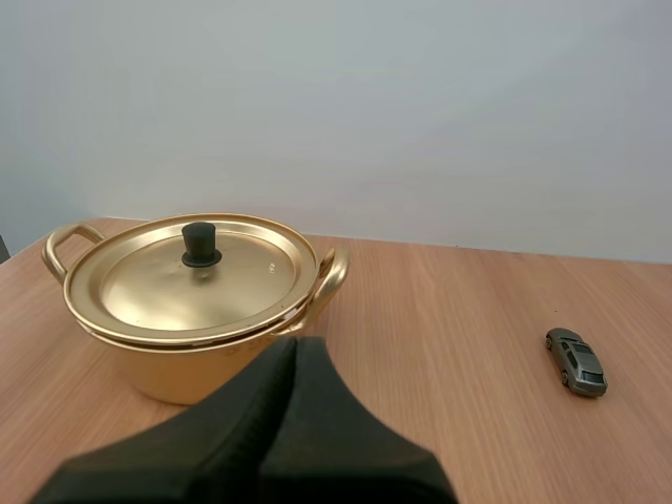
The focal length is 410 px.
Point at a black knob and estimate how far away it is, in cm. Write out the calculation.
Pixel: (202, 254)
Opposite edges: (201, 222), (201, 267)
Apparent size = 267 - 222 = 45 px
Physical size: about 3.1 cm
Depth = focal length * physical size / apparent size = 410 * 3.1 / 45 = 28.2 cm
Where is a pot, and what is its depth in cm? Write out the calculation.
Pixel: (187, 294)
Opposite edges: (76, 317), (329, 299)
Apparent size = sqrt((329 - 76)^2 + (317 - 299)^2) = 254 px
Physical size: about 14.6 cm
Depth = focal length * physical size / apparent size = 410 * 14.6 / 254 = 23.6 cm
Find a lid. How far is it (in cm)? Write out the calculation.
Pixel: (202, 278)
Opposite edges: (64, 284), (317, 274)
Apparent size = sqrt((317 - 64)^2 + (284 - 274)^2) = 253 px
Physical size: about 15.8 cm
Depth = focal length * physical size / apparent size = 410 * 15.8 / 253 = 25.6 cm
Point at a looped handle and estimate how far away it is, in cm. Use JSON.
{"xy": [85, 230], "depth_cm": 30.6}
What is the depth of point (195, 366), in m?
0.241
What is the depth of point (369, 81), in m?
0.413
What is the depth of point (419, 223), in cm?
49.1
